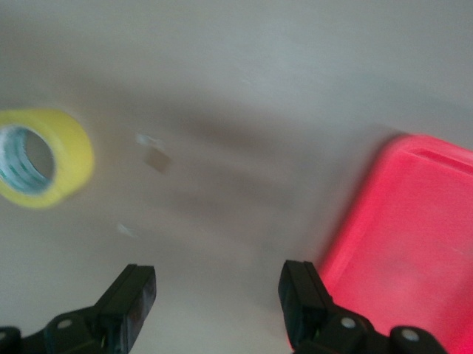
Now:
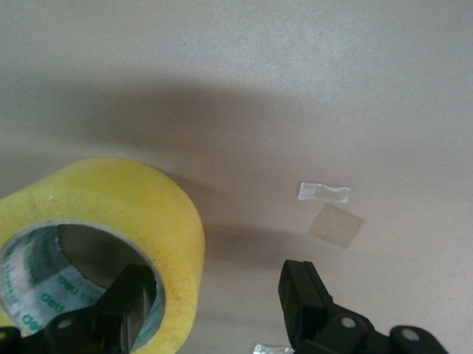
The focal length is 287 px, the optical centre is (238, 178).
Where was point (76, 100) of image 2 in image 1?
[39, 80]
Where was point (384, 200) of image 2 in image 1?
[179, 149]
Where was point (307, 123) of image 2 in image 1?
[139, 105]
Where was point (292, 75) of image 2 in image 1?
[132, 82]
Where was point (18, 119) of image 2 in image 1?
[13, 85]
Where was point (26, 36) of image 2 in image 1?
[20, 50]
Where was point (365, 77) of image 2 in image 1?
[165, 87]
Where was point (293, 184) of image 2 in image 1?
[134, 134]
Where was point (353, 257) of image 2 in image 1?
[166, 178]
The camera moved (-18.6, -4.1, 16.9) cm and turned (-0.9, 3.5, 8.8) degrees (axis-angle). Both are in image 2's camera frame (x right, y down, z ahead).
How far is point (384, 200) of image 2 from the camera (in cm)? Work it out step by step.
In image 1: (179, 149)
Lens distortion: small
Corrected for the turn = (179, 149) rotated by (0.9, -3.5, -8.8) degrees = (156, 155)
Shift in x = 156 - 384 = -228 px
Pixels from centre = 156 - 238 = -82 px
Depth = (focal length * move right - pixels from centre * move ahead) / shift = (287 * (-18.6) - (-82) * 16.9) / (-228) = (-5338.2 - (-1385.8)) / (-228) = -3952.4 / (-228) = 17.3 cm
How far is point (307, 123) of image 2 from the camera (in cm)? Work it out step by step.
In image 1: (139, 105)
Lens distortion: small
Corrected for the turn = (139, 105) rotated by (0.9, -3.5, -8.8) degrees = (108, 116)
Shift in x = 108 - 307 = -199 px
Pixels from centre = 108 - 238 = -130 px
Depth = (focal length * move right - pixels from centre * move ahead) / shift = (287 * (-18.6) - (-130) * 16.9) / (-199) = (-5338.2 - (-2197)) / (-199) = -3141.2 / (-199) = 15.8 cm
